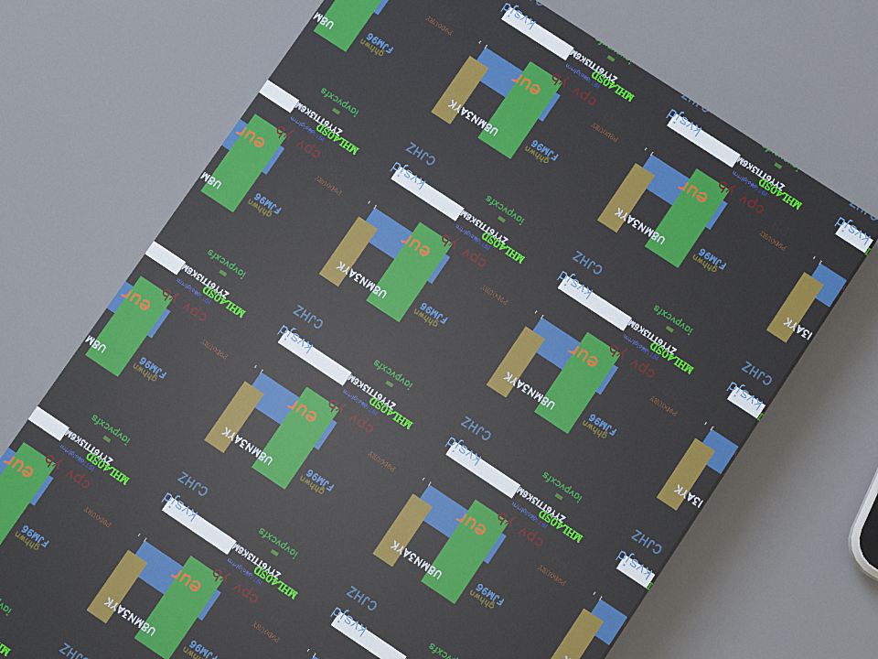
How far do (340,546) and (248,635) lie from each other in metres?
0.03

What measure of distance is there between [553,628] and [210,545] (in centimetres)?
9.5

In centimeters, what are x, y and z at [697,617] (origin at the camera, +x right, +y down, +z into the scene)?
(7.2, 8.0, 64.2)

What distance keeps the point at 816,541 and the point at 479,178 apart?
13.8cm

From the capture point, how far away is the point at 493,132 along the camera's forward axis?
0.65 meters

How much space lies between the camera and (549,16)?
2.142ft

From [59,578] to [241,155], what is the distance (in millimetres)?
127

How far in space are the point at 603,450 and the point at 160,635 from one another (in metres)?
0.13

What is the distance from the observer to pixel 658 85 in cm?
64.9

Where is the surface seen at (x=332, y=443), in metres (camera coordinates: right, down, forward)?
(-0.029, 0.031, 0.632)

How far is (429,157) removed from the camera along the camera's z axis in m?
0.65

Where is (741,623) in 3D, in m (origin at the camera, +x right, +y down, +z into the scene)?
(0.084, 0.082, 0.642)

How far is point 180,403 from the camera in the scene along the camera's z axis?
0.63 m

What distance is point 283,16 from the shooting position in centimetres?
67.2

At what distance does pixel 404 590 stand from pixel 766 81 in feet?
0.59

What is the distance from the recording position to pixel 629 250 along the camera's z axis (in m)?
0.64

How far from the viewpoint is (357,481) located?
24.82 inches

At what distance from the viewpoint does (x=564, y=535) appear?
0.63 metres
